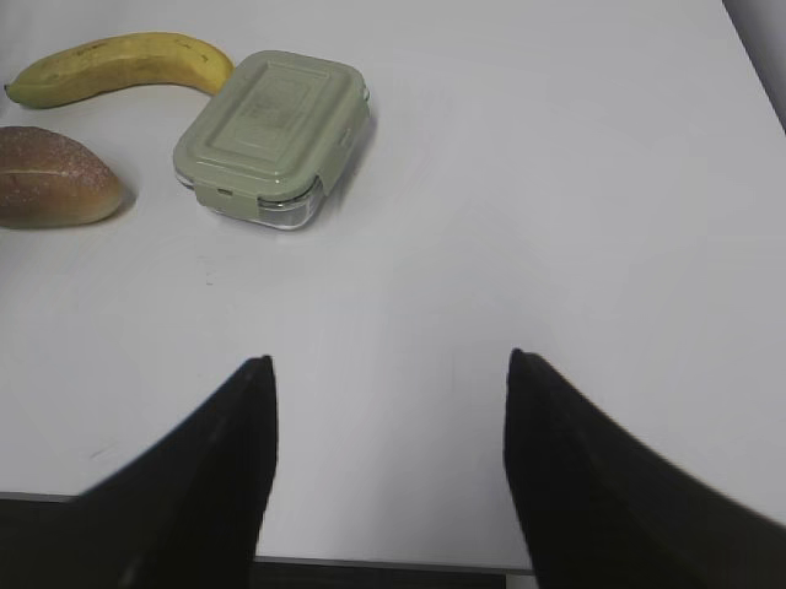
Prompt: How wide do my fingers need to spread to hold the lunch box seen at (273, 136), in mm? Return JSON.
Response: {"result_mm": 108}

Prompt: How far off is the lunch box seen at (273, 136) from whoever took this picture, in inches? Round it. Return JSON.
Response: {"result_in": 16}

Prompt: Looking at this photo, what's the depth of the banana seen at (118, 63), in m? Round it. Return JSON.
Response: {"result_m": 0.50}

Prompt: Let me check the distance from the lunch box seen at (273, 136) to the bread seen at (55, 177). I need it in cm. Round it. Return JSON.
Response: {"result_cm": 14}

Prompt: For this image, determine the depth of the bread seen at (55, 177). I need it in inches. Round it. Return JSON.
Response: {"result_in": 16}

